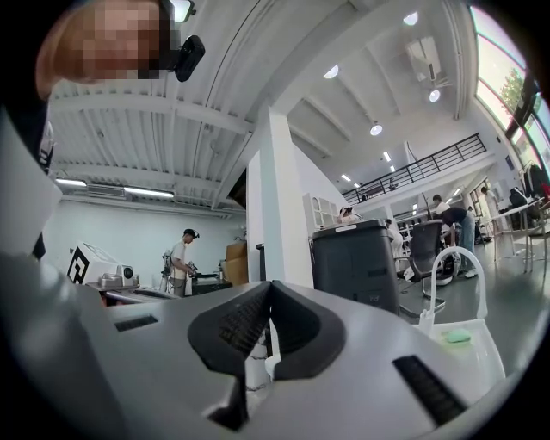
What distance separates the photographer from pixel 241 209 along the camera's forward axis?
4092 millimetres

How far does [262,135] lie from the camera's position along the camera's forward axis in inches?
44.34

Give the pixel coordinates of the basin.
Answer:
[468,354]

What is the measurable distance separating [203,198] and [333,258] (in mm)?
3743

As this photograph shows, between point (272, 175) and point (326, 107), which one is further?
point (326, 107)

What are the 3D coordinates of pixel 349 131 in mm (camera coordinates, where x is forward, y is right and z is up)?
(4475, 3224, 3806)

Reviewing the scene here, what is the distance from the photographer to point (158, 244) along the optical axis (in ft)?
9.94

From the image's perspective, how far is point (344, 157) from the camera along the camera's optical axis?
538.0 cm

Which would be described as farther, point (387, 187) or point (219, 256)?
point (387, 187)

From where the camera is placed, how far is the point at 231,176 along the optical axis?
2.35m

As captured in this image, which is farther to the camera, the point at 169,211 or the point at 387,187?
the point at 387,187

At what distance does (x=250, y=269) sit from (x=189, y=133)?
216.6 centimetres

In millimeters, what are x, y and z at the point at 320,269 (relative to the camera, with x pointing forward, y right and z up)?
(847, 317, -349)

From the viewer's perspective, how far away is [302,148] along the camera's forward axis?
540.3 centimetres

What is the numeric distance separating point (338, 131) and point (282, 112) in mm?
4984

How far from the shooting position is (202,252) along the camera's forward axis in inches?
140.98

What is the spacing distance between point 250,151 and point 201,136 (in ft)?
2.63

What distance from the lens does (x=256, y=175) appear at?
6.743 feet
